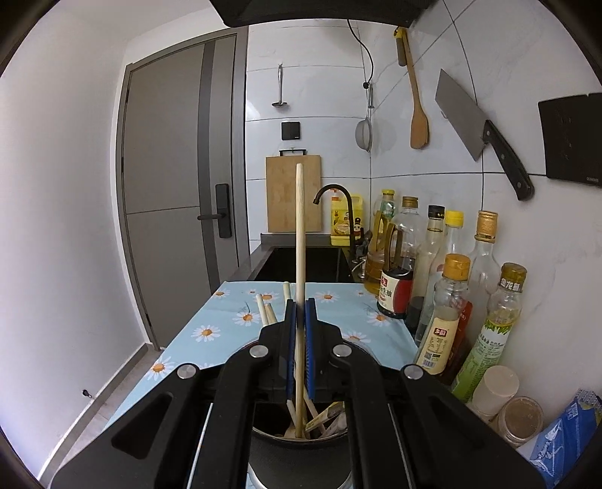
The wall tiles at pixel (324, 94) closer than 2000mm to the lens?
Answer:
yep
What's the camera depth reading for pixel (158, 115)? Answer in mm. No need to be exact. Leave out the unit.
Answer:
1005
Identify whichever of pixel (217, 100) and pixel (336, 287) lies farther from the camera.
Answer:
pixel (217, 100)
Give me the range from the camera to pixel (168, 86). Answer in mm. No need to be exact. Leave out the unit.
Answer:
950
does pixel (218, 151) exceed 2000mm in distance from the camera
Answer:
nope
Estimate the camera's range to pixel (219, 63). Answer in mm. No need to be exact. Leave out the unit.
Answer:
909
